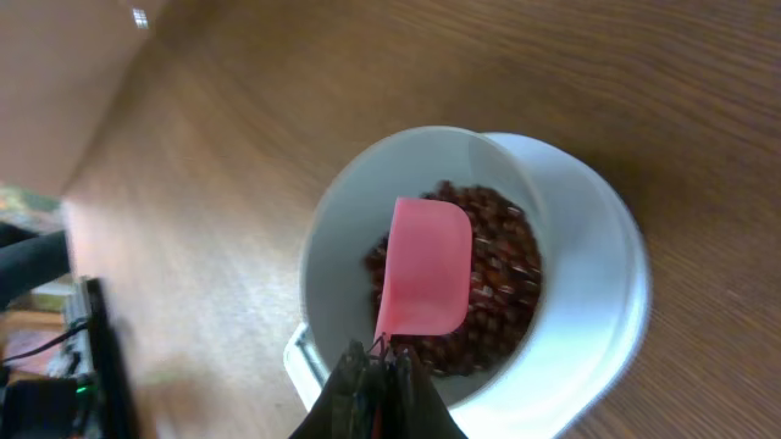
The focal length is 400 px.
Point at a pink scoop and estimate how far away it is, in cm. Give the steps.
Pixel: (424, 304)
Opposite edges: (419, 334), (438, 202)
Size in pixels = sqrt((438 - 419)**2 + (334 - 202)**2) = 133 px
True size ~ 3.7 cm
Depth = focal length * true size / size in pixels = 400 * 3.7 / 133 = 11.1 cm
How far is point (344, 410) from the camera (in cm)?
6.2
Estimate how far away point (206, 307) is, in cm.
39.1
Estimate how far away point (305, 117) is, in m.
0.38
